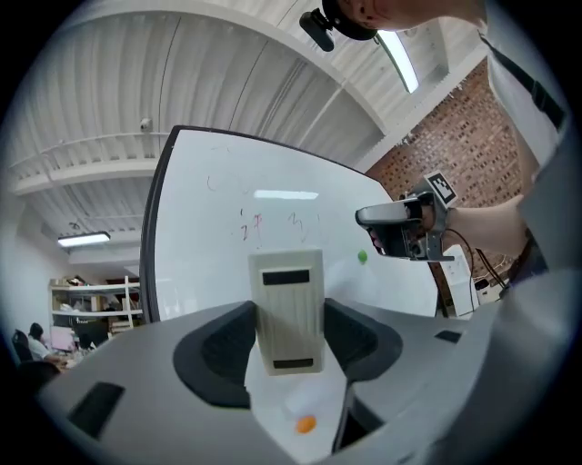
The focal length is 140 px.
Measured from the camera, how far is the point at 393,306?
29.4cm

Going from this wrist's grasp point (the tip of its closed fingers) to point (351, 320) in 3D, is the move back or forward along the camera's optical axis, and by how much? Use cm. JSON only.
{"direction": "back", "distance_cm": 4.6}

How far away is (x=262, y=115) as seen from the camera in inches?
51.32

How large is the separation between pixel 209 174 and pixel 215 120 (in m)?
1.560

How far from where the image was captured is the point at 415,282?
0.429 m

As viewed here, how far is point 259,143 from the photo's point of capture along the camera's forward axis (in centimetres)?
38.6

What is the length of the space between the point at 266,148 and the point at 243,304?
1.421ft

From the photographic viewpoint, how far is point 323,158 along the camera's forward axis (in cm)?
57.8

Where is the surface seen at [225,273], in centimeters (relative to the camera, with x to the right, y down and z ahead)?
(-8.7, 5.9, 16.9)

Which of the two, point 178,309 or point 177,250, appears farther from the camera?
point 177,250

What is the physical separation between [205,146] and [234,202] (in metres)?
0.189

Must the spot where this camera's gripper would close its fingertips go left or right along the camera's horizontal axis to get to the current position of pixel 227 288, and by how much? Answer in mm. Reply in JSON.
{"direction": "left", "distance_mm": 89}

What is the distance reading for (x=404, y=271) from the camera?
421 mm

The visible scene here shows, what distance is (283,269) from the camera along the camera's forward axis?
9.8 centimetres

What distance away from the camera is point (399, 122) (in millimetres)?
1601

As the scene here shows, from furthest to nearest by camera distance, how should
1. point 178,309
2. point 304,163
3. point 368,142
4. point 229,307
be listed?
point 368,142 → point 304,163 → point 178,309 → point 229,307

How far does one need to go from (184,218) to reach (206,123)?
1.671 metres

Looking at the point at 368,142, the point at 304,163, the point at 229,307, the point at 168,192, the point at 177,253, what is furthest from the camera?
the point at 368,142

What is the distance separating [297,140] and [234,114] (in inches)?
37.29

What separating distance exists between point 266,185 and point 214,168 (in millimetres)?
120

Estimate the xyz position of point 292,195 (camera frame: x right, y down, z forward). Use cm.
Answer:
(0.4, -8.1, 32.1)

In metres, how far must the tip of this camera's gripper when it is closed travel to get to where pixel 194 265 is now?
0.140

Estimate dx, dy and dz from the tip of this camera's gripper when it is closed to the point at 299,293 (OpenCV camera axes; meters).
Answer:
(-0.002, -0.007, -0.016)

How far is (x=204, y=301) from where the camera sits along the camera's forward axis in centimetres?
13.9

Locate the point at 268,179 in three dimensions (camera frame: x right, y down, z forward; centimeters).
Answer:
(-5.2, -12.0, 31.3)

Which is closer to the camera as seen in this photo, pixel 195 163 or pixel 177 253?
pixel 177 253

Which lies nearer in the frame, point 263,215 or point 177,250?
point 177,250
